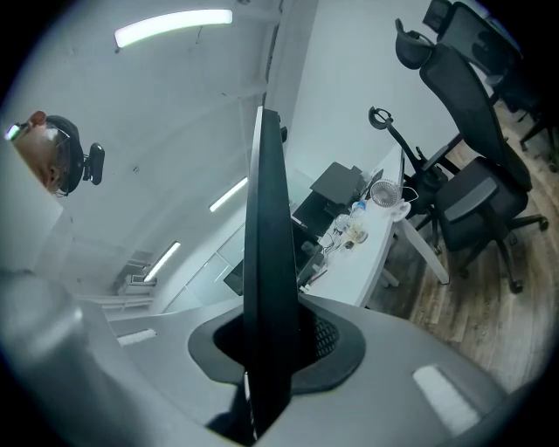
**Question:** Looking at this photo, what's the depth of the fan at <384, 194> (inches)? Digits only.
**Answer:** 19.6

**Question:** Looking at this photo, what's the depth of the desk at <371, 254> (inches)? Digits only.
**Answer:** 19.0

**Question:** Looking at this photo, what's the depth of the point at <314, 247> (inches)? Digits only.
**Answer:** 37.3

**Question:** Looking at this photo, what's the depth of the point at <182, 134> (inches)? Digits only.
**Answer:** 68.4

**Question:** Looking at this photo, what's the depth of the point at <360, 283> (inches)? Digits only.
**Answer:** 16.7

